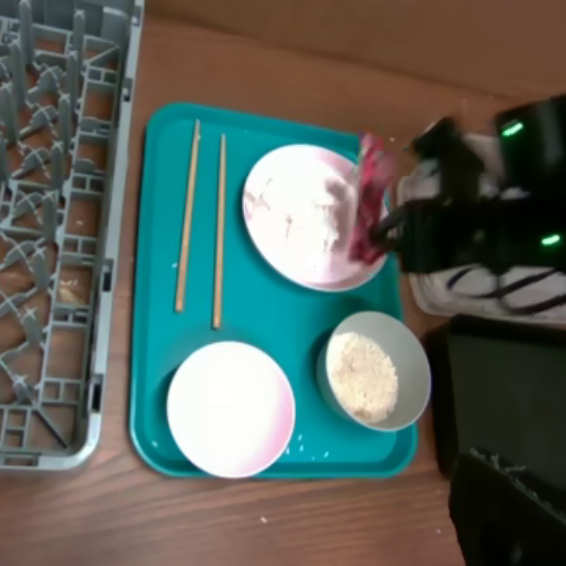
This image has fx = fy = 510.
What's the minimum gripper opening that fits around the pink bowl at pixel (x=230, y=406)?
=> 119 millimeters
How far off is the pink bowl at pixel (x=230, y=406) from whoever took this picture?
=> 481 millimeters
